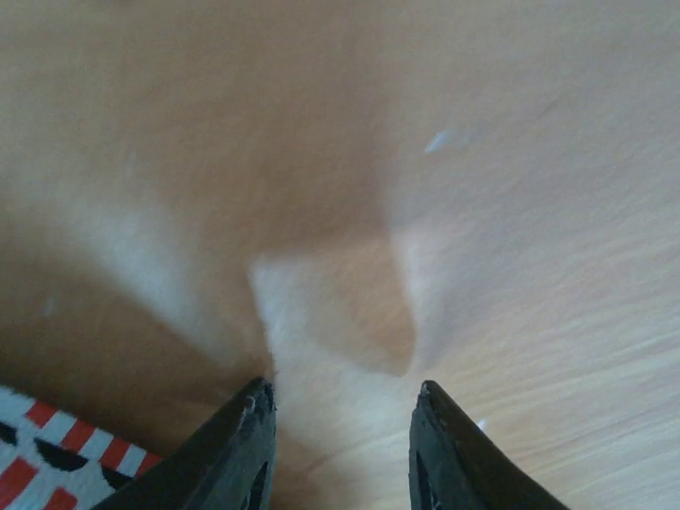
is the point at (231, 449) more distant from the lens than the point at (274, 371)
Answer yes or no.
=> No.
